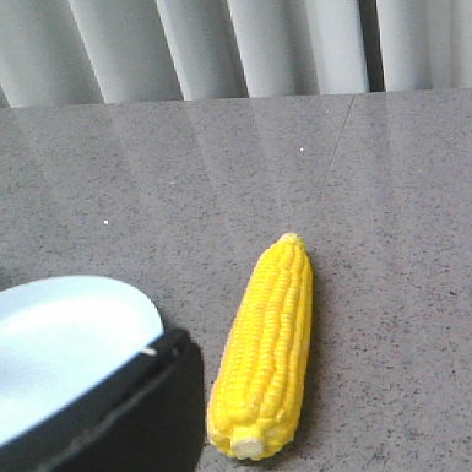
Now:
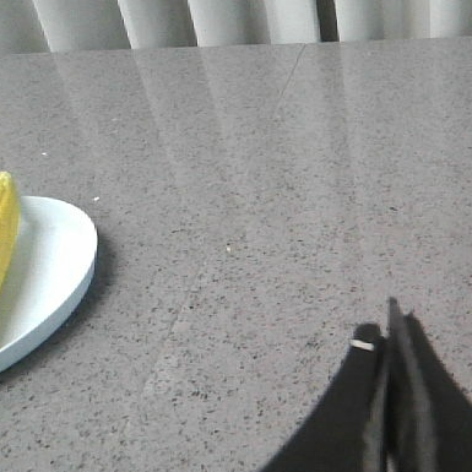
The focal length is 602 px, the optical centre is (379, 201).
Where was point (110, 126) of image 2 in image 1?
[168, 191]
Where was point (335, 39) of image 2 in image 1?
[383, 89]
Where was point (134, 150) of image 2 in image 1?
[192, 218]
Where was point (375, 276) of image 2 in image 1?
[439, 375]
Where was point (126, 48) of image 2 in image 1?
[180, 99]
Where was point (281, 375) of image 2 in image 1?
out of view
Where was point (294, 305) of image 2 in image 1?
[358, 409]
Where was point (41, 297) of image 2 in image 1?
hidden
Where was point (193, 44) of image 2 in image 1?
[244, 95]
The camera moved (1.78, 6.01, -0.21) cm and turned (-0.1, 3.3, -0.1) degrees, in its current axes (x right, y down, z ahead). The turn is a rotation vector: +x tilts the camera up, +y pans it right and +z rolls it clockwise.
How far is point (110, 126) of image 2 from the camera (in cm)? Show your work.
Same point in image 1: (168, 191)
Lens distortion: small
Without the rotation = (168, 191) rotated by (0.1, -3.3, 0.1) degrees = (128, 189)
Parallax in y = 189 - 126 = 63 px
Pixels from centre = 189 - 201 = -12 px
Depth = (focal length * move down - pixels from centre * move ahead) / parallax = (602 * 6.01 - (-12) * (-0.21)) / 63 = (3618.02 - 2.52) / 63 = 3615.5 / 63 = 57.4 cm
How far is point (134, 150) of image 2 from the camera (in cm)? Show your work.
Same point in image 1: (192, 218)
Lens distortion: small
Without the rotation = (192, 218) rotated by (0.1, -3.3, 0.1) degrees = (153, 217)
Parallax in y = 217 - 150 = 67 px
Pixels from centre = 217 - 201 = 16 px
Depth = (focal length * move down - pixels from centre * move ahead) / parallax = (602 * 6.01 - 16 * (-0.21)) / 67 = (3618.02 - (-3.36)) / 67 = 3621.38 / 67 = 54.1 cm
